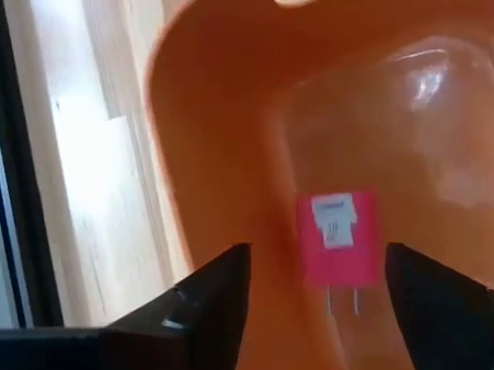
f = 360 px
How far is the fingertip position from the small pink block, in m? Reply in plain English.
Straight-line range from the fingertips to the small pink block: 0.042 meters.
